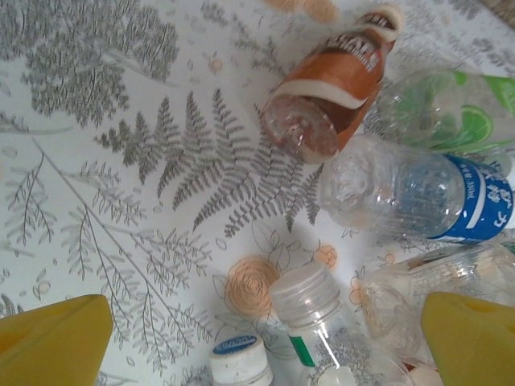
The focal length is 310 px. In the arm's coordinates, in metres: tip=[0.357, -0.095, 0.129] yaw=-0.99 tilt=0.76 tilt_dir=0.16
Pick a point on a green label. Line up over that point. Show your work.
Green label: pixel (302, 353)
Where the gripper would land: (201, 286)
Error right in the picture ≈ 0.053 m
Error up in the picture ≈ -0.037 m
Picture right, in the arm's axes = (cos(yaw), sin(yaw)) = (cos(-0.99), sin(-0.99)) = (0.549, -0.836)
Picture up, in the arm's axes = (-sin(yaw), cos(yaw)) = (0.836, 0.549)
Move = error right × picture right + error up × picture up = 0.053 × (0.549, -0.836) + (-0.037) × (0.836, 0.549) = (-0.002, -0.065) m
Goal = tip + move = (0.357, -0.095) + (-0.002, -0.065) = (0.355, -0.160) m
Distance to move = √((-0.002)² + (-0.065)²) = 0.065 m
Lined up before moving (within 0.02 m)? 0.065 ≥ 0.02, so no
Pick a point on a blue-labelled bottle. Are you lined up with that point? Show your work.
Blue-labelled bottle: pixel (381, 186)
Where the gripper would land: (201, 286)
Error right in the picture ≈ 0.093 m
Error up in the picture ≈ 0.055 m
Picture right, in the arm's axes = (cos(yaw), sin(yaw)) = (cos(-0.99), sin(-0.99)) = (0.549, -0.836)
Picture up, in the arm's axes = (-sin(yaw), cos(yaw)) = (0.836, 0.549)
Move = error right × picture right + error up × picture up = 0.093 × (0.549, -0.836) + 0.055 × (0.836, 0.549) = (0.097, -0.048) m
Goal = tip + move = (0.357, -0.095) + (0.097, -0.048) = (0.454, -0.143) m
Distance to move = √(0.097² + (-0.048)²) = 0.108 m
Lined up (within 0.02 m)? 0.108 ≥ 0.02, so no
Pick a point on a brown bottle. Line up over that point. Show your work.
Brown bottle: pixel (317, 108)
Where the gripper would land: (201, 286)
Error right in the picture ≈ 0.051 m
Error up in the picture ≈ 0.097 m
Picture right, in the arm's axes = (cos(yaw), sin(yaw)) = (cos(-0.99), sin(-0.99)) = (0.549, -0.836)
Picture up, in the arm's axes = (-sin(yaw), cos(yaw)) = (0.836, 0.549)
Move = error right × picture right + error up × picture up = 0.051 × (0.549, -0.836) + 0.097 × (0.836, 0.549) = (0.109, 0.011) m
Goal = tip + move = (0.357, -0.095) + (0.109, 0.011) = (0.466, -0.084) m
Distance to move = √(0.109² + 0.011²) = 0.110 m
Lined up before moving (within 0.02 m)? 0.110 ≥ 0.02, so no
